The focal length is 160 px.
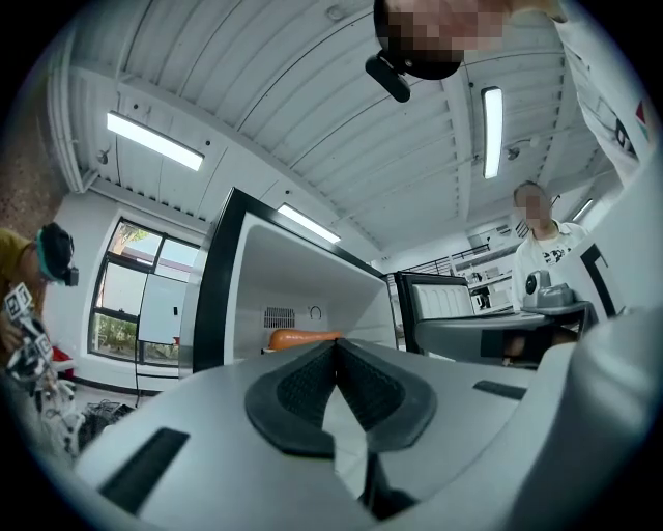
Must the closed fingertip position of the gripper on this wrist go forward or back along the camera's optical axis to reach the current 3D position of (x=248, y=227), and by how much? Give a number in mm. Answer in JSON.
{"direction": "forward", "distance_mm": 27}

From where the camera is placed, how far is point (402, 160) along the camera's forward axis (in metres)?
1.666

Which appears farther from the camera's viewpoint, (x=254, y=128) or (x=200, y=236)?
(x=200, y=236)

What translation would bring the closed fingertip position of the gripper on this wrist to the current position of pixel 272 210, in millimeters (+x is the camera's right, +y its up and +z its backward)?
(-76, 116, -57)

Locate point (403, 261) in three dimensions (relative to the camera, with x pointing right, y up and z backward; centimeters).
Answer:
(299.7, 11.2, -632.4)

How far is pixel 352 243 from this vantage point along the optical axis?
3.317 m

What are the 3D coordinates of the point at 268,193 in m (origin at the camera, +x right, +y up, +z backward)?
(-0.917, 1.016, -2.031)

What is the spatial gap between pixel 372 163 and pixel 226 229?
82.77 inches

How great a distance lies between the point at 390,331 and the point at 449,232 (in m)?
3.595

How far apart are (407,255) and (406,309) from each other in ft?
21.943

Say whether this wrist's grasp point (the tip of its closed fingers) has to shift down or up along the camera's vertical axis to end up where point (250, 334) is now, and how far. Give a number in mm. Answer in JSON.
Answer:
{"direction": "down", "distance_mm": 91}

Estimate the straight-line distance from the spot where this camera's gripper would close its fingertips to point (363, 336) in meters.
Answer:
0.320

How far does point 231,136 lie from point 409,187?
2.351m

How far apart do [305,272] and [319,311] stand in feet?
0.757

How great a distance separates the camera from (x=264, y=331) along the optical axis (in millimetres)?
312

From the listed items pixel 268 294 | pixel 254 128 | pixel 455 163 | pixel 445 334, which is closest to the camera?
pixel 445 334

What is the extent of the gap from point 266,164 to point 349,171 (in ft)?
3.316

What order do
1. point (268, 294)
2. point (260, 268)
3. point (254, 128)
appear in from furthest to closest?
1. point (254, 128)
2. point (268, 294)
3. point (260, 268)

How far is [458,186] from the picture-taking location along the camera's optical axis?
1971 mm

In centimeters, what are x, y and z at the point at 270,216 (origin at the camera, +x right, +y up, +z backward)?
(-6.9, 5.3, -16.2)

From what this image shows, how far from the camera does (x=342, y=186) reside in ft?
6.750

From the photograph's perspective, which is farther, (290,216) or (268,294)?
(290,216)

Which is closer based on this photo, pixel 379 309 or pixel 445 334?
pixel 445 334

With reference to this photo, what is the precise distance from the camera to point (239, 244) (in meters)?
0.127

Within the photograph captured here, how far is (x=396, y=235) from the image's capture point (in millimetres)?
3373

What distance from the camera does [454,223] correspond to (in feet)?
9.058

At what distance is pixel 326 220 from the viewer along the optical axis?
8.797 ft
